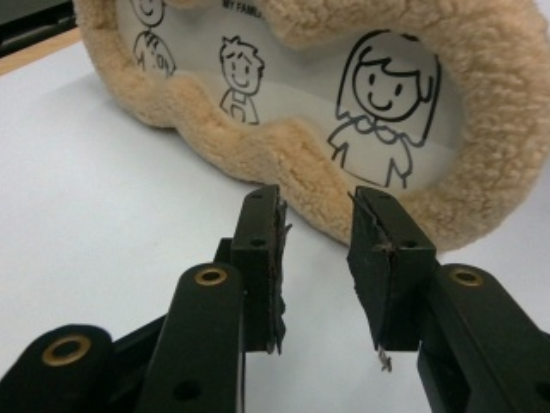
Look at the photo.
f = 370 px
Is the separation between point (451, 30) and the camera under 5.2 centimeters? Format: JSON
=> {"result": false}
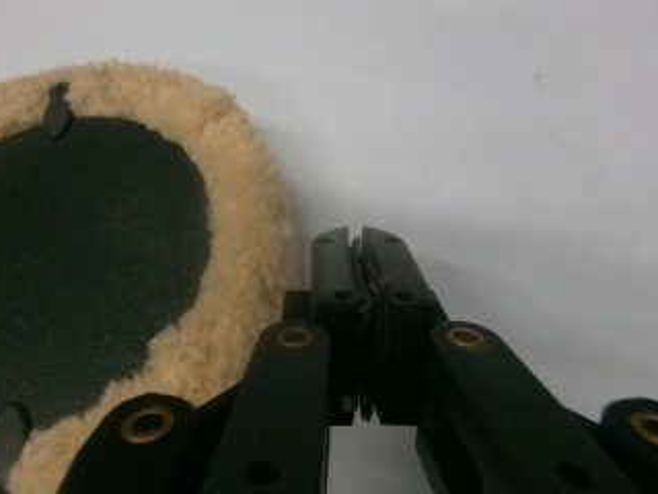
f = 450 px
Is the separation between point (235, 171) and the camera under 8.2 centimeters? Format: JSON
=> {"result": false}
